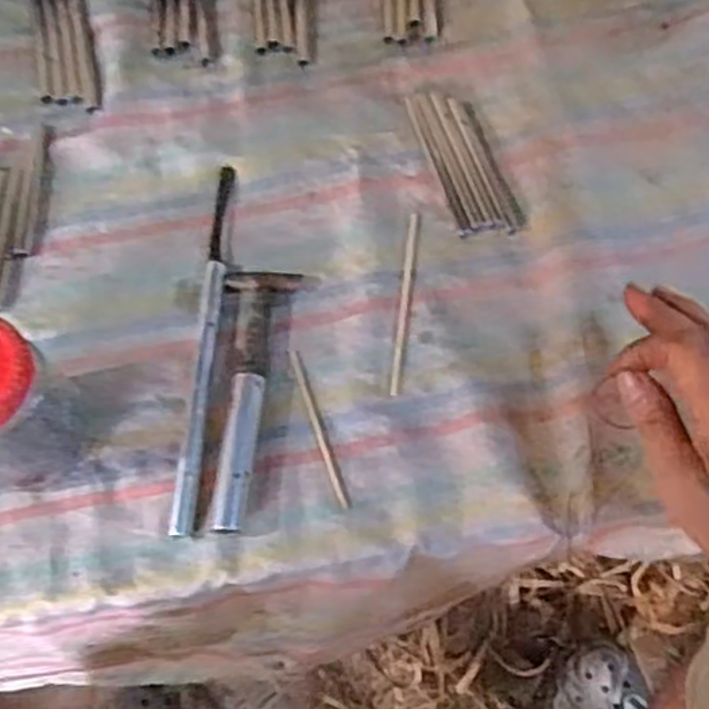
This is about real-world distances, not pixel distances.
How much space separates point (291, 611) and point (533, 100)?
0.359m

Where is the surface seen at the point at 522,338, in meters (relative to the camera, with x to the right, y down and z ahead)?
(0.099, -0.009, 0.494)

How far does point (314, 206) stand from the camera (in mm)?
542

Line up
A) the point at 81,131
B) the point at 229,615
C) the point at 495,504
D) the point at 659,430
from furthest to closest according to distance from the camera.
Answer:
the point at 81,131
the point at 229,615
the point at 495,504
the point at 659,430

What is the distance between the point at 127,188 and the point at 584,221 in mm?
295

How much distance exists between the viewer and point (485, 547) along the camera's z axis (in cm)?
45.4

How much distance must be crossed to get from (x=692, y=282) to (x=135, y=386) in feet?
1.101

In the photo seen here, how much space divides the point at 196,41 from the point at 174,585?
371mm

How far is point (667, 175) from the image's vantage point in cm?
52.0

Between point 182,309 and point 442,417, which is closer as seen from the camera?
point 442,417

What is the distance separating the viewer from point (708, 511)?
37.9 cm

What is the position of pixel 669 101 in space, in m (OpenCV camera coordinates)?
(0.205, -0.165, 0.541)

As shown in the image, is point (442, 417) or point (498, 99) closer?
point (442, 417)

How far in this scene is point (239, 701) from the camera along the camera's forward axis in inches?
37.42

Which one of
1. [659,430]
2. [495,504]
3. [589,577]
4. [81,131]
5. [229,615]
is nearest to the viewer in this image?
[659,430]

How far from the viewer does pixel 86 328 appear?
20.75 inches

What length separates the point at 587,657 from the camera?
87.2 cm

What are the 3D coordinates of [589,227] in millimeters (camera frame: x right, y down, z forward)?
(145, -79, 514)

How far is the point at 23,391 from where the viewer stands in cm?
42.1

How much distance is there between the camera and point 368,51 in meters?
0.587

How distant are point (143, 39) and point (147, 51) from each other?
0.035 feet

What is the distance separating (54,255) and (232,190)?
11.8 centimetres

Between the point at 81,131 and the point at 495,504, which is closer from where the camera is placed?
the point at 495,504
